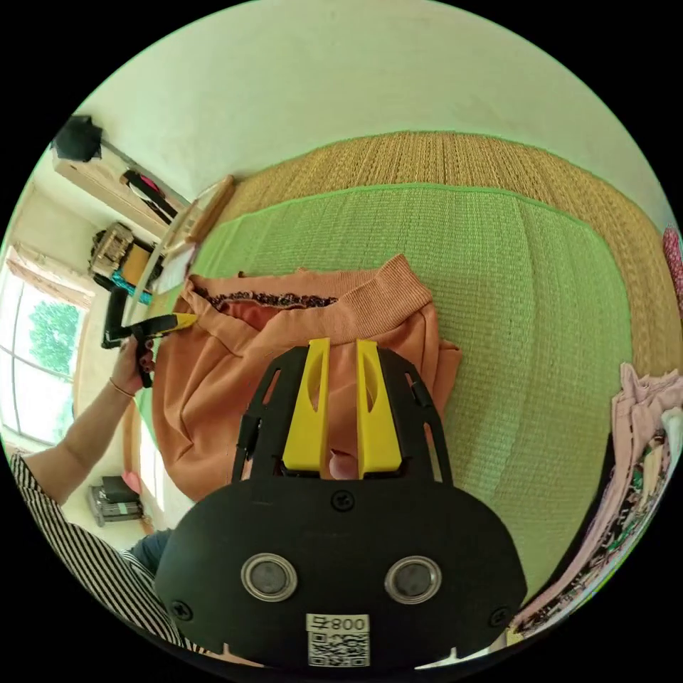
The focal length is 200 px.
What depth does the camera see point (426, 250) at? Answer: 23.4 cm
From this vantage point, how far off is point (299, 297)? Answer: 25.4 cm
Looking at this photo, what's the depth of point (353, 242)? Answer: 28.2 cm
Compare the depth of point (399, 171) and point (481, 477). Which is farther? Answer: point (399, 171)
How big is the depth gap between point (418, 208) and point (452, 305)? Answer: 4.4 cm
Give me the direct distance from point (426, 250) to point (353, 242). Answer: 11.1 cm
